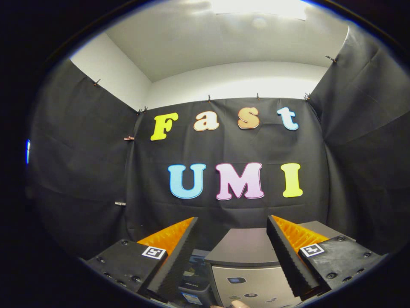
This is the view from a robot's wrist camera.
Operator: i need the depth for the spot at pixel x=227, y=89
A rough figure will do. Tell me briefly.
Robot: The spot at pixel x=227, y=89 sits 67 in from the camera.
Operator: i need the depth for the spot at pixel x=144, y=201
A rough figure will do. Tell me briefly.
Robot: The spot at pixel x=144, y=201 sits 43 in from the camera.
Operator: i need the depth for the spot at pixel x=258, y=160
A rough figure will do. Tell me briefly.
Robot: The spot at pixel x=258, y=160 sits 41 in from the camera.
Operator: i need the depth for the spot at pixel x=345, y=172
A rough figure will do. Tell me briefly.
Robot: The spot at pixel x=345, y=172 sits 24 in from the camera.
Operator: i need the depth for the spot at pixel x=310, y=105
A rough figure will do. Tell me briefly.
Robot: The spot at pixel x=310, y=105 sits 42 in from the camera.
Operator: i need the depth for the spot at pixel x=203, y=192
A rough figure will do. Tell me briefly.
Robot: The spot at pixel x=203, y=192 sits 41 in from the camera.
